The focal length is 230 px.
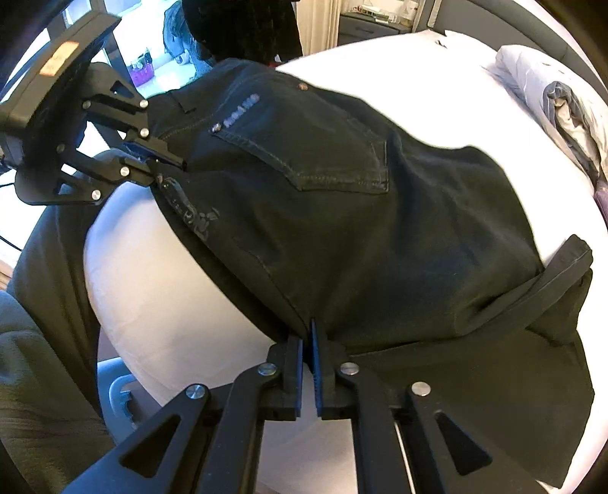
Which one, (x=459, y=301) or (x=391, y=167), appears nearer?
(x=459, y=301)

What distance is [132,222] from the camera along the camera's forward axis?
17.2cm

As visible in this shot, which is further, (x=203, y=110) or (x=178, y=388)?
(x=203, y=110)

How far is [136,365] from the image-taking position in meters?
0.136

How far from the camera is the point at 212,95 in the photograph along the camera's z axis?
211 millimetres

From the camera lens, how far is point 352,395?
0.069 meters

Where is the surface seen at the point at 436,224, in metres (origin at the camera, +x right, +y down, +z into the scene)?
(0.101, -0.029, 0.157)

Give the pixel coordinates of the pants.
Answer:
(342, 212)

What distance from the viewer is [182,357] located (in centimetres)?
13.8

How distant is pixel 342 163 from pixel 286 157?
0.045 metres

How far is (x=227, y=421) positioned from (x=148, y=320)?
0.437 feet

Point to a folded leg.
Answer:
(494, 380)

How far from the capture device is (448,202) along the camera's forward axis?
165mm

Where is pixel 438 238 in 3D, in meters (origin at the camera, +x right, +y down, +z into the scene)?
(0.100, -0.018, 0.153)

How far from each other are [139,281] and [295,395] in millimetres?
158

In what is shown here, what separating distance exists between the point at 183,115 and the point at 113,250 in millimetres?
168

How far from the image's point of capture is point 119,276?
0.515 feet

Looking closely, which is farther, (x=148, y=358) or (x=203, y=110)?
(x=203, y=110)

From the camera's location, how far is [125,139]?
126 mm
